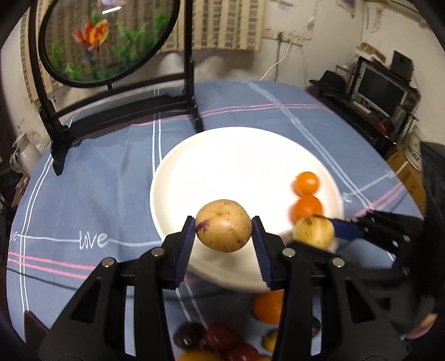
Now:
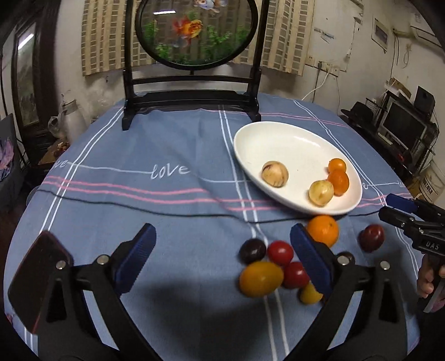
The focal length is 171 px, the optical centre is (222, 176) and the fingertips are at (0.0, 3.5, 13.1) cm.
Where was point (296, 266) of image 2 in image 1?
[241, 351]
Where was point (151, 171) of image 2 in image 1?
[78, 239]
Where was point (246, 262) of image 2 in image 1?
[182, 347]
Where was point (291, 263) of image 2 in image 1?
[235, 348]
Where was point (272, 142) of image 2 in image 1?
[213, 162]
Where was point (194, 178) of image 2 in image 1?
[114, 245]
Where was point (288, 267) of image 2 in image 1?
[231, 352]
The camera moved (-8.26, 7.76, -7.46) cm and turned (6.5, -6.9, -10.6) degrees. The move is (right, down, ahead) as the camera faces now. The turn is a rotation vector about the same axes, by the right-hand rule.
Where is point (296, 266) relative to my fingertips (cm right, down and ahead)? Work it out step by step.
In image 1: (241, 351)
Lens distortion: too large to triangulate
Estimated depth ≈ 14.2 cm
Right of the camera ≈ 7.4 cm
Down from the camera ≈ 9.1 cm
From the fingertips = (right, down, depth) - fingertips = (7.4, 9.1, 14.2) - (0.0, 3.5, 13.1) = (7.4, 5.6, 1.1) cm
Between the fingers? no
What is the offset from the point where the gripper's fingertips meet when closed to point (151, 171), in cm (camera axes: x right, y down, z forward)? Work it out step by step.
In image 1: (78, 239)
Lens distortion: too large to triangulate
Estimated depth ≈ 25.0 cm
Right of the camera ≈ -11.1 cm
Down from the camera ≈ -0.7 cm
From the fingertips = (right, down, depth) - fingertips = (-11.1, -0.7, 25.0) - (0.0, 3.5, 13.1) = (-11.1, -4.2, 11.9) cm
Between the fingers? no
